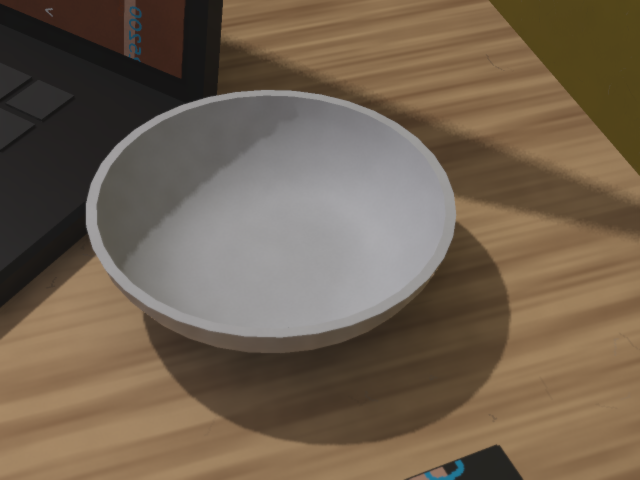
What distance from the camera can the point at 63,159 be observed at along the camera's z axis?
0.357m

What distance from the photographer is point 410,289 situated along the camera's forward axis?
0.297 metres

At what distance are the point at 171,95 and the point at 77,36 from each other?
42 mm

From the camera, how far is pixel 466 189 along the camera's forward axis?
370mm

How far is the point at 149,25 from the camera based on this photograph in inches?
14.65

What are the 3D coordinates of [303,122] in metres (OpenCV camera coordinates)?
(-0.005, -0.038, 0.360)

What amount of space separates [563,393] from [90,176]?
157 mm

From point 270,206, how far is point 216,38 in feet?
0.194

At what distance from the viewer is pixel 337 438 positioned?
0.296 meters

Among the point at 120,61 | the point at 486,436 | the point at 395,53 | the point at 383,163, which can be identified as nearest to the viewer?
the point at 486,436

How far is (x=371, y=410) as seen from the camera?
30.3 centimetres

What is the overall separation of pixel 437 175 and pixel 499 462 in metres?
0.101

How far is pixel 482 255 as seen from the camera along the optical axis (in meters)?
0.348

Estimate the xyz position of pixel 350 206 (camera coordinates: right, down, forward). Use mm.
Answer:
(10, -11, 353)

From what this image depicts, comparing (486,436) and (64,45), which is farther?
(64,45)

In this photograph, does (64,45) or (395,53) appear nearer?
(64,45)

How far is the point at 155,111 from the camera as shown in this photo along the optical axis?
37.6 cm

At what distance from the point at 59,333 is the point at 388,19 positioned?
0.641 feet

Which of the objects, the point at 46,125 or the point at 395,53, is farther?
the point at 395,53

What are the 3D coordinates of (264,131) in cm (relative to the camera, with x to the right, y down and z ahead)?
(-1.8, -3.5, 36.2)

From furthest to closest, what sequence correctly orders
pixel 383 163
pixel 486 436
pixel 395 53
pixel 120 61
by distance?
pixel 395 53 > pixel 120 61 > pixel 383 163 > pixel 486 436

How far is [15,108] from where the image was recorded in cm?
37.4
